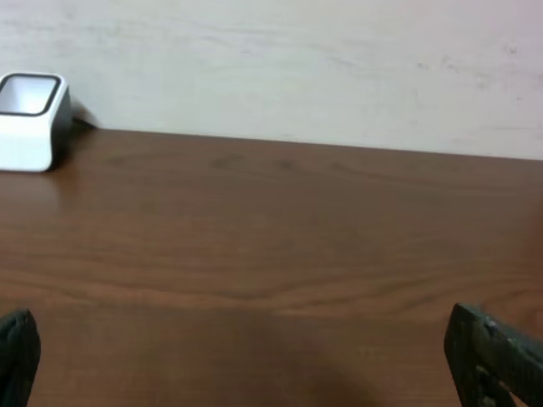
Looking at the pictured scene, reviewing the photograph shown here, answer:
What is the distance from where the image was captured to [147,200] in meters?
0.430

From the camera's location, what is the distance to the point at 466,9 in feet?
1.745

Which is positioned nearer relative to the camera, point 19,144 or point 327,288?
point 327,288

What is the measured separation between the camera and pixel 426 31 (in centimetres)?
54.2

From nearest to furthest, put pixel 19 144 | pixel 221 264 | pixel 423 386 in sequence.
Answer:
pixel 423 386, pixel 221 264, pixel 19 144

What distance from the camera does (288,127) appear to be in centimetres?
59.7

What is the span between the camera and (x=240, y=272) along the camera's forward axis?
354 millimetres

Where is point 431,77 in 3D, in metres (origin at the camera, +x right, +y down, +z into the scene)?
(0.220, -0.175, 0.575)

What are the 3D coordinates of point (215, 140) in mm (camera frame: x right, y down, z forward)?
(-82, -91, 581)

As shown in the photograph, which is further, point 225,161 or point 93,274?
point 225,161

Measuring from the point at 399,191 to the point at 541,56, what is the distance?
28.2 cm

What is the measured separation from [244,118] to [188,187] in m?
0.171

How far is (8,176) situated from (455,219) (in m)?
0.514

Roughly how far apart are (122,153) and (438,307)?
0.404 m

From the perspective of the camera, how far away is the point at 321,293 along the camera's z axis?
0.346 m

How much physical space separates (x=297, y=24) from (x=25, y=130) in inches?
14.04

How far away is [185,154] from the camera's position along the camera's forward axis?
21.06 inches

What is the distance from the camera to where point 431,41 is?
549 millimetres

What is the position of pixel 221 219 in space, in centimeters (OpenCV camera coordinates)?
(-5.3, 1.6, 41.8)

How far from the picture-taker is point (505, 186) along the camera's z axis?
56.7 cm

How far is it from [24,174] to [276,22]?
14.33 inches

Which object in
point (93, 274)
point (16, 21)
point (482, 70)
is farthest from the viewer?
point (482, 70)

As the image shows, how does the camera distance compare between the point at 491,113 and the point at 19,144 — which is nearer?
the point at 19,144
